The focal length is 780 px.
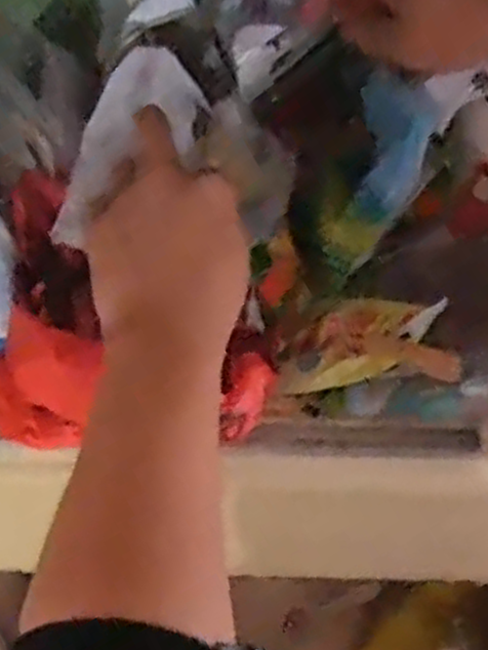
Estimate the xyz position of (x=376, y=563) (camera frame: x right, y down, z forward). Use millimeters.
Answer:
(109, 195, 633)

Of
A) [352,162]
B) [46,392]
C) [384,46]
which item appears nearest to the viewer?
[46,392]

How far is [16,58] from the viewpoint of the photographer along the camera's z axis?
0.513 m

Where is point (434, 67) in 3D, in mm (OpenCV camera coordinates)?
(113, -152, 503)

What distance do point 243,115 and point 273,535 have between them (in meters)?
0.325

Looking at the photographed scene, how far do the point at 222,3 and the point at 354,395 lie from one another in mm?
277

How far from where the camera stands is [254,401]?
1.536ft

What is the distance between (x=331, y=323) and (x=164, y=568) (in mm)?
259

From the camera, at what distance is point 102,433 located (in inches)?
13.31

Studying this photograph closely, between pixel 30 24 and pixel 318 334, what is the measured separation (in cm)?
27.0

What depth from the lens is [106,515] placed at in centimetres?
31.5

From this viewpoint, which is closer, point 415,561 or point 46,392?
point 46,392

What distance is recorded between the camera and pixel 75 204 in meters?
0.453

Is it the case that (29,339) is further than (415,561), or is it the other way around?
(415,561)

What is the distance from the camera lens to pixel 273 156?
1.741ft

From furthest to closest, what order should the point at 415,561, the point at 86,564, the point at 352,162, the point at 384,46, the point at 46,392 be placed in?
1. the point at 415,561
2. the point at 352,162
3. the point at 384,46
4. the point at 46,392
5. the point at 86,564

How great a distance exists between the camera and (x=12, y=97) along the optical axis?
0.514 metres

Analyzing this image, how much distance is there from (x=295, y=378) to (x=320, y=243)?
0.101 metres

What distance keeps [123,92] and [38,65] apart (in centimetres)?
9.1

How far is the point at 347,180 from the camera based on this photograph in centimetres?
55.3

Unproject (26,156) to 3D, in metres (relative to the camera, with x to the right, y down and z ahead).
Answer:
(-0.142, -0.108, 0.515)

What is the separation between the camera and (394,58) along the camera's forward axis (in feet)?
1.652
